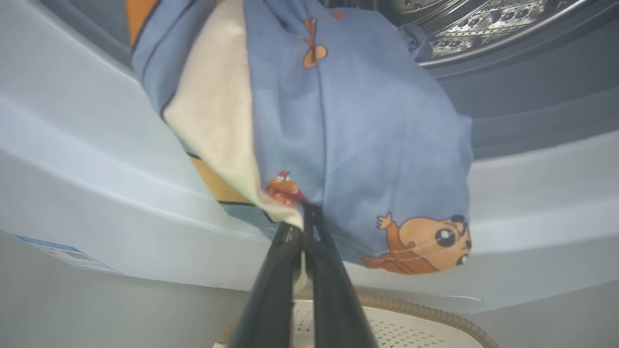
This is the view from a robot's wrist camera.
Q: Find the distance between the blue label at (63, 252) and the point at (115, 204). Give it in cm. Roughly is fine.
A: 18 centimeters
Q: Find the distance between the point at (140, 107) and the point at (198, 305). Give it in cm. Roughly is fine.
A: 31 centimeters
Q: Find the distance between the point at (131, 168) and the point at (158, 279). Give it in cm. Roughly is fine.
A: 24 centimeters
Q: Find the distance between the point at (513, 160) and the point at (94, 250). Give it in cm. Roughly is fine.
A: 33 centimeters
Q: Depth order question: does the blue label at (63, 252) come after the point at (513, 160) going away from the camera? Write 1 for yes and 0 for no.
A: 1
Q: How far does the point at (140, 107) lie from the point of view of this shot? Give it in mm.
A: 108 millimeters
